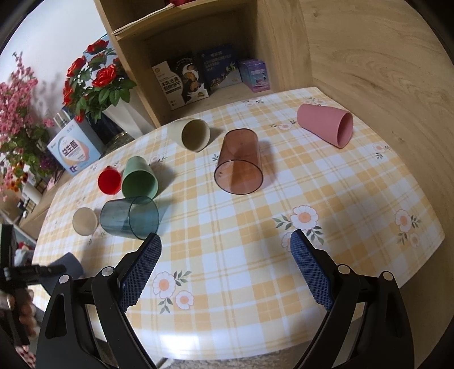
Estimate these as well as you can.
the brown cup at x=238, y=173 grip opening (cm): 5.9
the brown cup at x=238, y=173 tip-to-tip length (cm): 10.6
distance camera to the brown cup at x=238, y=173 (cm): 26.8
